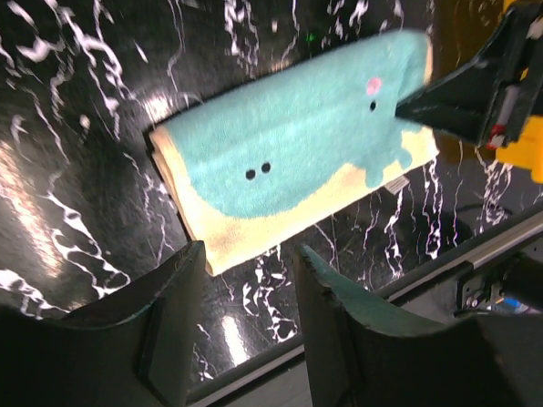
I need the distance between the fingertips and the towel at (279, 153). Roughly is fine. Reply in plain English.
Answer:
About 144mm from the towel.
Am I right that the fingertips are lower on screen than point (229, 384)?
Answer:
No.
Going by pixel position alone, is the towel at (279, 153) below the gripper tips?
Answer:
No.
